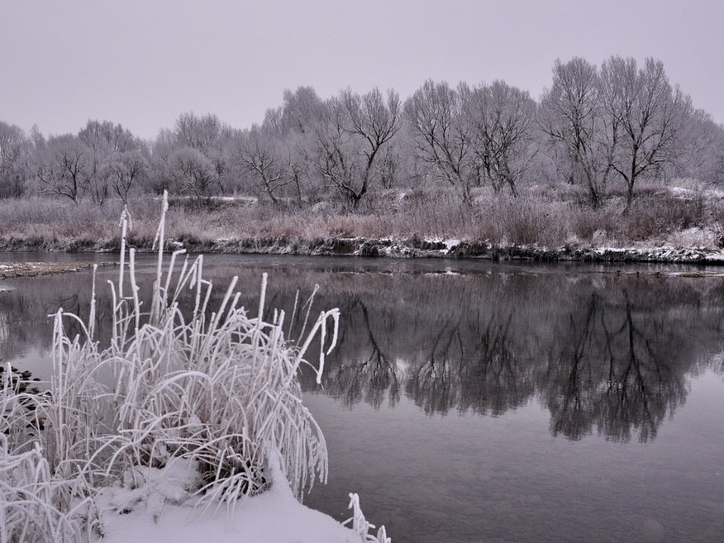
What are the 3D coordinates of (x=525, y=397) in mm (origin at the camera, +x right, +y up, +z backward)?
(1747, -1344, -6071)

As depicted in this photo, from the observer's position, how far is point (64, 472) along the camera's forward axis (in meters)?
2.85

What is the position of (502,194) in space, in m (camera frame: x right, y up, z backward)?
(6.67, 3.66, -27.00)

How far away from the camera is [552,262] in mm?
21063

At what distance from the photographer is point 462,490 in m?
3.88

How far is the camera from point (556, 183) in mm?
42279

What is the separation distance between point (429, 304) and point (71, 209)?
110 feet

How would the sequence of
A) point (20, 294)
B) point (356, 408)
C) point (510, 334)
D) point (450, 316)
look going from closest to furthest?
point (356, 408), point (510, 334), point (450, 316), point (20, 294)

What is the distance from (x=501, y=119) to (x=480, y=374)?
31.2 meters

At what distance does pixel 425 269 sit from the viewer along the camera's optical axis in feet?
63.5

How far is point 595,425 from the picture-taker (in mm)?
5286

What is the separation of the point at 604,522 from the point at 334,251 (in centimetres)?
2260

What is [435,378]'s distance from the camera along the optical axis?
6774mm

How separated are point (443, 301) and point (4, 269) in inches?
559

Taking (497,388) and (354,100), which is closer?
(497,388)

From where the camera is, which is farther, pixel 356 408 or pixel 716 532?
pixel 356 408

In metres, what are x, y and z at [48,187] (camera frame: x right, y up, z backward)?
(-30.85, 8.29, -56.25)

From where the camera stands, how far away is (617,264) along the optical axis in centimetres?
2050

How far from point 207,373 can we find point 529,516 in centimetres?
218

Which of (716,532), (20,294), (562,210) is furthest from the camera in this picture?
(562,210)

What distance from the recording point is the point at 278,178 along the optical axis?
49.1 metres

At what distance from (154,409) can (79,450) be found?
0.43m

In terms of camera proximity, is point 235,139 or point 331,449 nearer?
point 331,449
